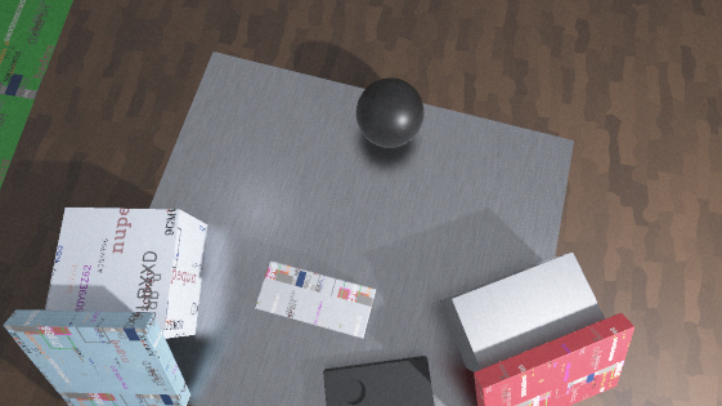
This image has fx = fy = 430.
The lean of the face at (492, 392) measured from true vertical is 39 degrees.
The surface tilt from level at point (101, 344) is 52 degrees.
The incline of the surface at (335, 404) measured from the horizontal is 0 degrees.
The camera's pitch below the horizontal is 76 degrees.
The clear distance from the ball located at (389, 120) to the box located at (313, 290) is 13.5 cm.
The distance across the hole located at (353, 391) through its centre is 2.1 cm.
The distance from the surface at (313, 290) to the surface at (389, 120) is 16.5 cm.
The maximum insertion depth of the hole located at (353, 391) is 0.3 cm.
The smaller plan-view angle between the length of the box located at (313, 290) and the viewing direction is 72 degrees.
